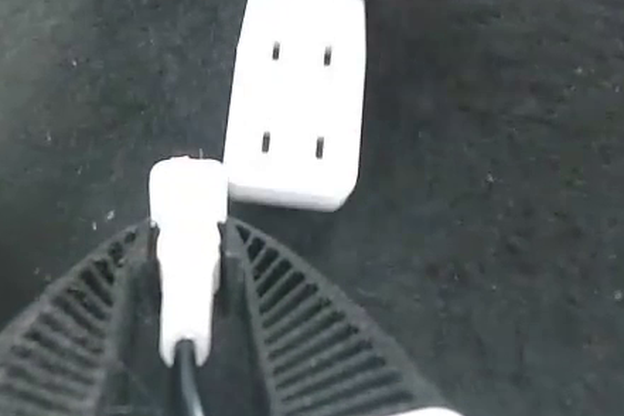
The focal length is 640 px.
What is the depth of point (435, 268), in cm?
15.4
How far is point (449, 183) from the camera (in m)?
0.158
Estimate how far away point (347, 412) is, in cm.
8.3
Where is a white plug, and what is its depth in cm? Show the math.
Position in the image: (188, 205)
Endpoints: (188, 157), (188, 340)
Size in pixels = 340 - 157 = 183 px
Real size ≈ 3.4 cm
Depth = focal length × real size / size in pixels = 640 × 3.4 / 183 = 11.9 cm
